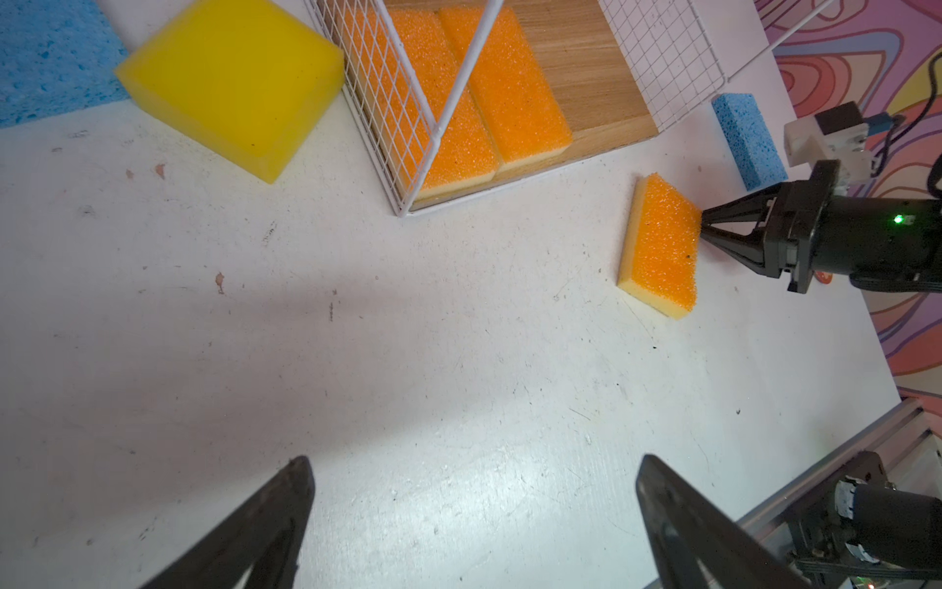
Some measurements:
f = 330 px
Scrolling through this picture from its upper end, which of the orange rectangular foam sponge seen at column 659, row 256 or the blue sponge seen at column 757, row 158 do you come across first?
the blue sponge
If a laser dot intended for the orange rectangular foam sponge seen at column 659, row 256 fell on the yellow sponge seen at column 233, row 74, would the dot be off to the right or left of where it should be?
left
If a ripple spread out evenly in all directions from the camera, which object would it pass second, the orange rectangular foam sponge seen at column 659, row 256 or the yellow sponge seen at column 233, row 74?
the orange rectangular foam sponge
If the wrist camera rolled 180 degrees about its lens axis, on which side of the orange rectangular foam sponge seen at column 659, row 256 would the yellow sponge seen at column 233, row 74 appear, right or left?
right
